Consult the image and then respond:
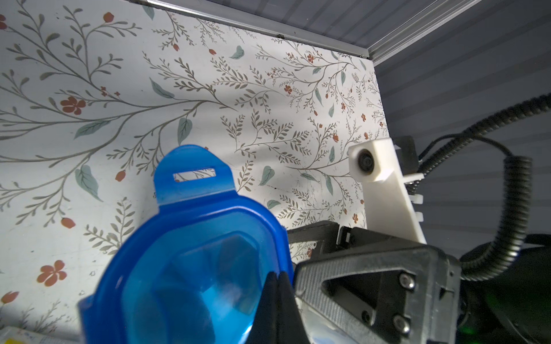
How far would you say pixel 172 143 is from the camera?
0.696ft

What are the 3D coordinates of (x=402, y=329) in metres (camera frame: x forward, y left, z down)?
(0.093, -0.062, 0.071)

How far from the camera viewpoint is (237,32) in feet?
0.907

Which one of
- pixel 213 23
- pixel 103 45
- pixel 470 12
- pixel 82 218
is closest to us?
pixel 82 218

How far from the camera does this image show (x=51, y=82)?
166mm

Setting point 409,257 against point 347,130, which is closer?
point 409,257

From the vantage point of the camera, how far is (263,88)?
0.954 ft

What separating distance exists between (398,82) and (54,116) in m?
0.644

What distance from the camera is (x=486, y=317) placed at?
13.2 centimetres

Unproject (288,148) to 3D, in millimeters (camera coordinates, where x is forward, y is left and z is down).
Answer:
(303, -23, -35)

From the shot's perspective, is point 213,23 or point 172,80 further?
point 213,23

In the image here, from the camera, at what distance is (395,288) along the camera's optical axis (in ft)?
0.326

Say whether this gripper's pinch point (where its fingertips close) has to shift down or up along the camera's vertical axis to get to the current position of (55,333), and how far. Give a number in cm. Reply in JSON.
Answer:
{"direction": "down", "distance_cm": 6.7}

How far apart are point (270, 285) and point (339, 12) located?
452 millimetres

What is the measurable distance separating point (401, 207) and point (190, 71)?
10.03 inches

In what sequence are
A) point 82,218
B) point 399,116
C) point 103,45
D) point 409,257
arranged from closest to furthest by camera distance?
point 409,257 < point 82,218 < point 103,45 < point 399,116

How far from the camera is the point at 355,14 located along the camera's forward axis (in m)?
0.381

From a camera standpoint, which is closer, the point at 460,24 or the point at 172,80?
the point at 172,80

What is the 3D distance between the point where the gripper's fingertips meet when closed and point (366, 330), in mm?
54

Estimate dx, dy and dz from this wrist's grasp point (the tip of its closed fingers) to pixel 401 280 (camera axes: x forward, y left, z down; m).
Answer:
(0.003, -0.065, 0.002)

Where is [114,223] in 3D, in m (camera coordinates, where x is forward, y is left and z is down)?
(0.177, 0.147, 0.044)

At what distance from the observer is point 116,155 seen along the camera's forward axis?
18.4 cm

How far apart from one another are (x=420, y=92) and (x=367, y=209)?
1.561ft

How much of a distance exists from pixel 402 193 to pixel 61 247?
0.267m

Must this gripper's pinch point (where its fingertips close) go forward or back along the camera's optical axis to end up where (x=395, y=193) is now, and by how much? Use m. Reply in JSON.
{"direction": "forward", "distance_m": 0.042}

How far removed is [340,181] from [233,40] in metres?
0.279

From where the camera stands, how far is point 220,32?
261 millimetres
